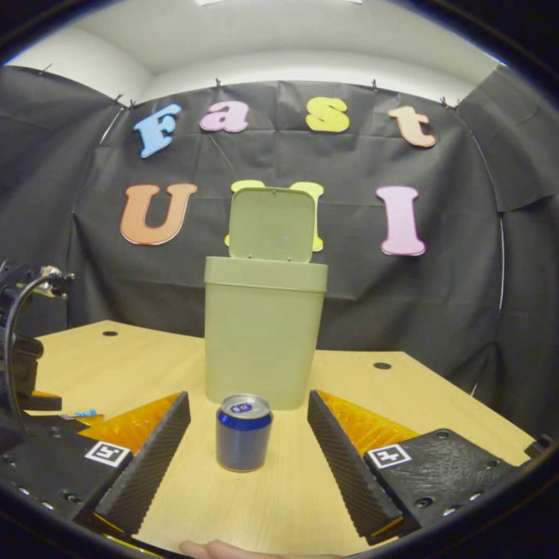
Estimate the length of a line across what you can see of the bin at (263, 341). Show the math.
True size: about 18.6 cm
Edge pixels: (205, 288), (323, 301)
Size in the image = sqrt((323 - 205)^2 + (301 - 288)^2) = 119 px
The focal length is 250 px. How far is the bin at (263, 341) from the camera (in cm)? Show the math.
Distance = focal length * true size / size in the image = 250 * 18.6 / 119 = 39.1 cm
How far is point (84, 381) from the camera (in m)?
0.379
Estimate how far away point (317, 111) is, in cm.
80.8
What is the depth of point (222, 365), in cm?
39.4
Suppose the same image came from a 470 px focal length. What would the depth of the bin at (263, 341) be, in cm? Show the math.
Distance = focal length * true size / size in the image = 470 * 18.6 / 119 = 73.5 cm
